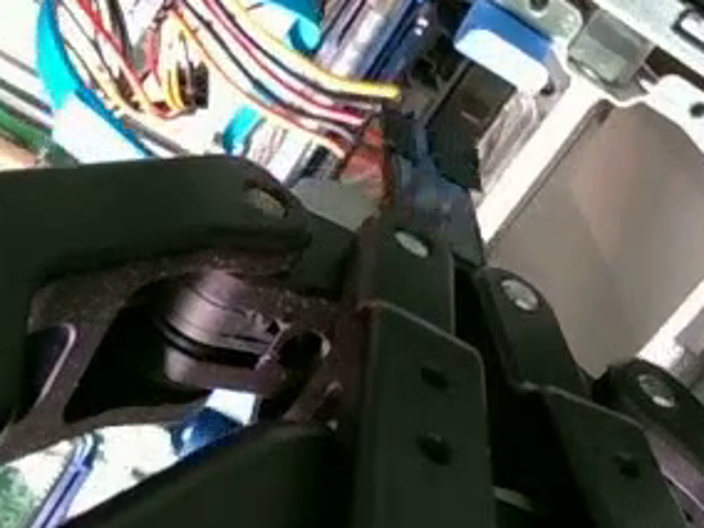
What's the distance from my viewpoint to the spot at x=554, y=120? Maybe 18.4 cm.
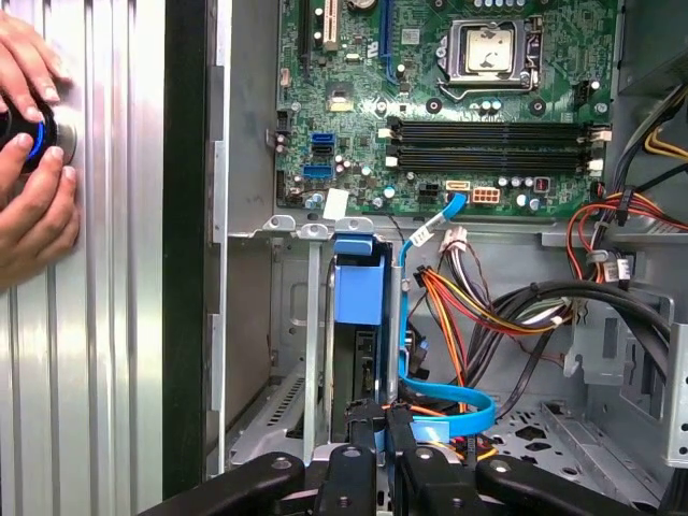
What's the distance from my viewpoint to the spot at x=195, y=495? Maybe 9.5 cm.
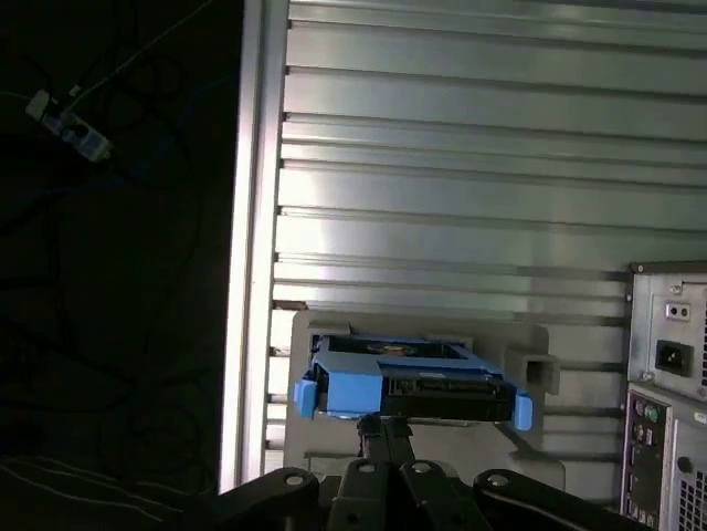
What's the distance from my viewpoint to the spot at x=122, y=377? Maybe 118.2 cm.
